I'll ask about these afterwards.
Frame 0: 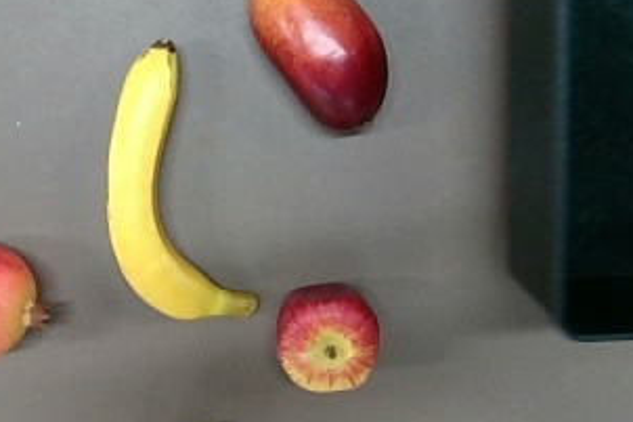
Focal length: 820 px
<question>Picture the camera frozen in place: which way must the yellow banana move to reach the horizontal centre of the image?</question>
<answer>right</answer>
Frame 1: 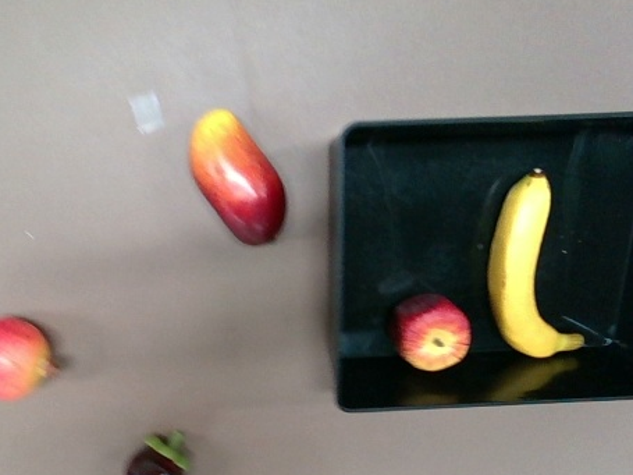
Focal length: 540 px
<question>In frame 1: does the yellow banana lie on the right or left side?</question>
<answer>right</answer>
